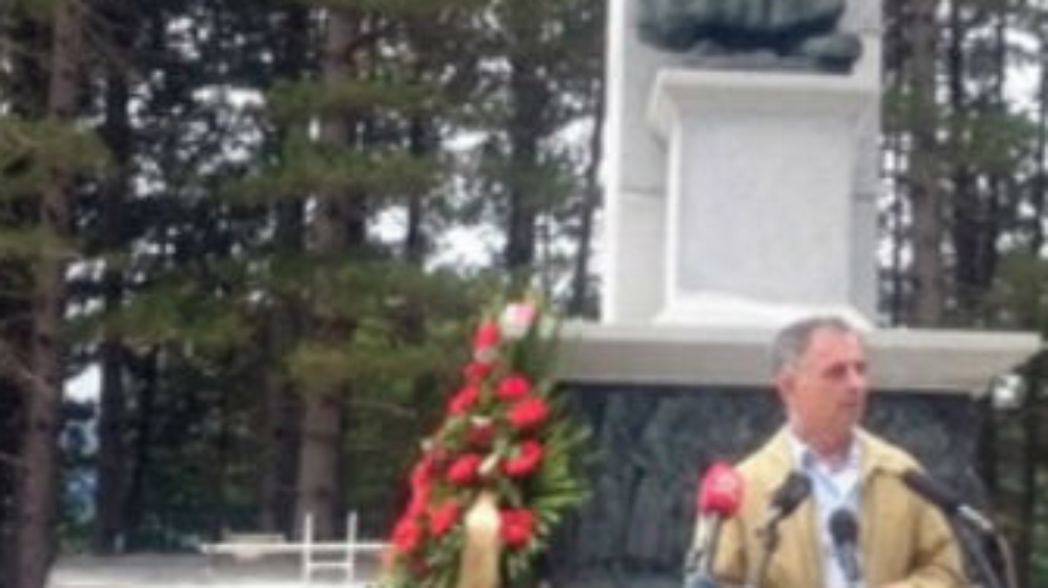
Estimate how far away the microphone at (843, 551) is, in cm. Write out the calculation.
Opposite edges: (842, 507), (848, 585)
True span across the line of sight: about 14.3 cm
Span in the image = sqrt((848 - 842)^2 + (585 - 507)^2) = 78 px
Focal length: about 3100 px
Distance from the camera = focal length * true span / span in the image = 3100 * 14.3 / 78 = 568.3 cm
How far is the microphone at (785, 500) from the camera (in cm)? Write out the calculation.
Opposite edges: (807, 474), (765, 527)
True span across the line of sight: about 12.4 cm
Span in the image = sqrt((807 - 765)^2 + (527 - 474)^2) = 68 px
Distance from the camera = focal length * true span / span in the image = 3100 * 12.4 / 68 = 565.3 cm
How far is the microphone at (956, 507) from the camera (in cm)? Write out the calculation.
Opposite edges: (911, 470), (994, 537)
True span across the line of sight: about 19.9 cm
Span in the image = sqrt((994 - 911)^2 + (537 - 470)^2) = 107 px
Distance from the camera = focal length * true span / span in the image = 3100 * 19.9 / 107 = 576.5 cm
